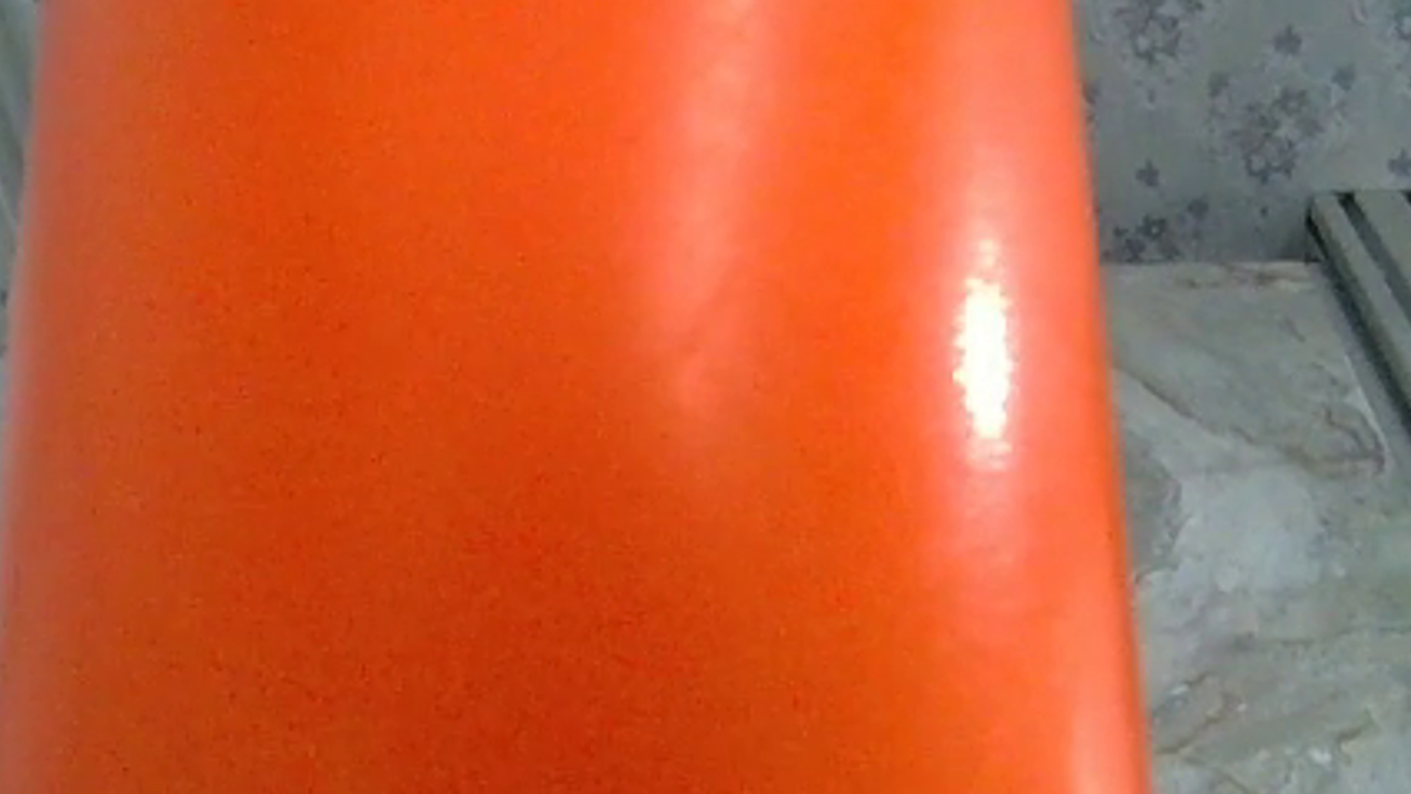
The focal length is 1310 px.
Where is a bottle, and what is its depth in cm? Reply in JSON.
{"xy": [542, 463], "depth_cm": 4.6}
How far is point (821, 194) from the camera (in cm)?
4.8
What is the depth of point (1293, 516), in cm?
45.3
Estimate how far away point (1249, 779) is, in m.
0.362
